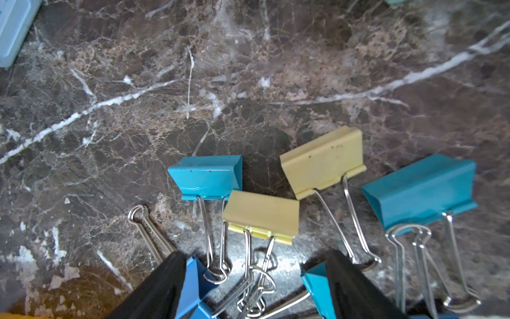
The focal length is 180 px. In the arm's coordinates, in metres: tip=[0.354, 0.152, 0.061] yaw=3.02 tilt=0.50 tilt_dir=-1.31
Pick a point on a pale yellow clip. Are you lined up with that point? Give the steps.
Pale yellow clip: pixel (268, 215)
Going straight down, the gripper lands at: (265, 230)
Gap right in the picture ≈ 0.004 m
Gap up in the picture ≈ 0.016 m
Picture right, in the arm's axes = (cos(yaw), sin(yaw)) = (cos(3.02), sin(3.02)) = (-0.993, 0.121)
Picture up, in the arm's axes = (-sin(yaw), cos(yaw)) = (-0.121, -0.993)
Move = gap right × picture right + gap up × picture up = 0.004 × (-0.993, 0.121) + 0.016 × (-0.121, -0.993) = (-0.006, -0.015) m
Goal = tip + move = (0.354, 0.152) + (-0.006, -0.015) = (0.348, 0.137) m
Length of the move = √((-0.006)² + (-0.015)²) = 0.016 m
Lined up (within 0.02 m)? 0.016 < 0.02, so yes
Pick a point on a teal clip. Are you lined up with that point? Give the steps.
Teal clip: pixel (429, 188)
Going straight down, the gripper lands at: (265, 230)
Gap right in the picture ≈ 0.097 m
Gap up in the picture ≈ 0.035 m
Picture right, in the arm's axes = (cos(yaw), sin(yaw)) = (cos(3.02), sin(3.02)) = (-0.993, 0.121)
Picture up, in the arm's axes = (-sin(yaw), cos(yaw)) = (-0.121, -0.993)
Move = gap right × picture right + gap up × picture up = 0.097 × (-0.993, 0.121) + 0.035 × (-0.121, -0.993) = (-0.101, -0.023) m
Goal = tip + move = (0.354, 0.152) + (-0.101, -0.023) = (0.253, 0.129) m
Length of the move = √((-0.101)² + (-0.023)²) = 0.104 m
Lined up (within 0.02 m)? 0.104 ≥ 0.02, so no
